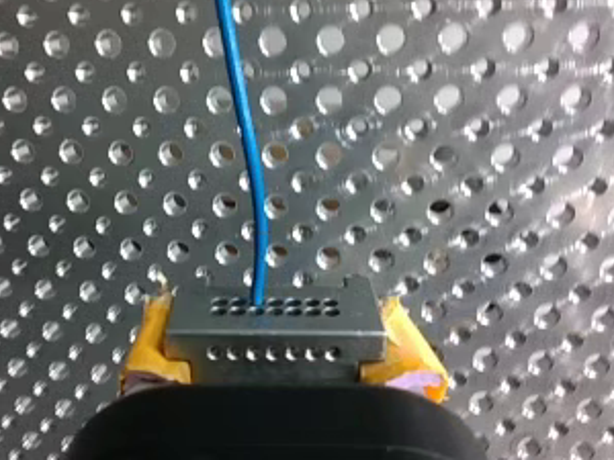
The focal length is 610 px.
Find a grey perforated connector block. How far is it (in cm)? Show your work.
Location: (301, 340)
Endpoints: (166, 335), (382, 328)
Size in pixels = sqrt((382 - 166)^2 + (335 - 328)^2) = 216 px
Physical size: about 4.0 cm
Depth = focal length * physical size / size in pixels = 610 * 4.0 / 216 = 11.3 cm
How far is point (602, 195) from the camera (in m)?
0.21
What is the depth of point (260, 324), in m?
0.11
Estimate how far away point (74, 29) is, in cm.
22.4
